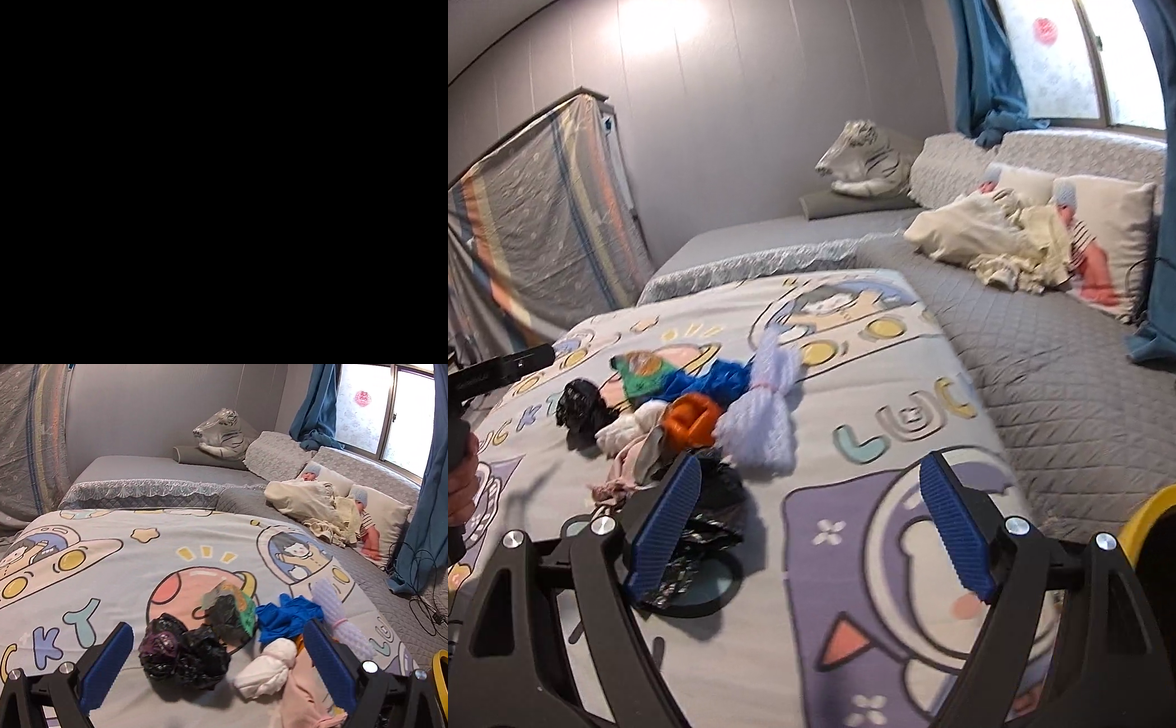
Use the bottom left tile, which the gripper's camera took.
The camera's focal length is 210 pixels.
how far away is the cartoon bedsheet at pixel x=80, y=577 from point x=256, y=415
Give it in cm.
247.8
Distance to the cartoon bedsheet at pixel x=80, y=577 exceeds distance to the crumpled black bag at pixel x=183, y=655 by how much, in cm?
9.4
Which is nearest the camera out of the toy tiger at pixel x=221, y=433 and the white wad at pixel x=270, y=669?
white wad
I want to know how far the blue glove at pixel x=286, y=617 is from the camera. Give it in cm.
23.5
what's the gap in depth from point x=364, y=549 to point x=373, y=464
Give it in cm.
20.0
